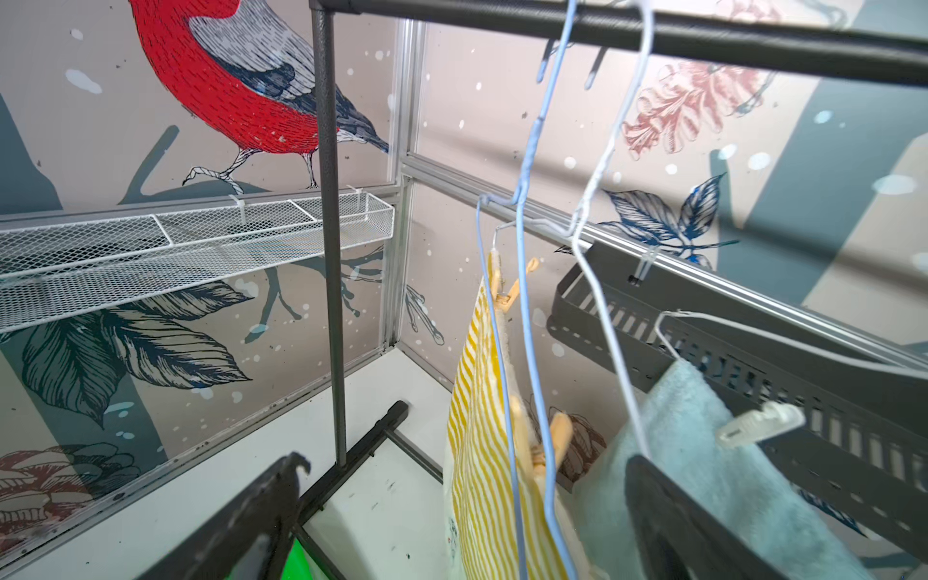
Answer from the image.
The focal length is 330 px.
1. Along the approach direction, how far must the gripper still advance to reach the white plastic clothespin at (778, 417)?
~8.9 centimeters
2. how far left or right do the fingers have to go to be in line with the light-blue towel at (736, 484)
right: 20.0 centimeters
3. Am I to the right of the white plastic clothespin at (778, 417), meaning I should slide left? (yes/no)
no
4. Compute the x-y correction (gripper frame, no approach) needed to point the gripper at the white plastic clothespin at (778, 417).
right: 20.1 centimeters, down: 7.4 centimeters
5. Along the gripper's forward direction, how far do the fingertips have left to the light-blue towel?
~9.2 centimeters
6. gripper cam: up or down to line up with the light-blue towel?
down
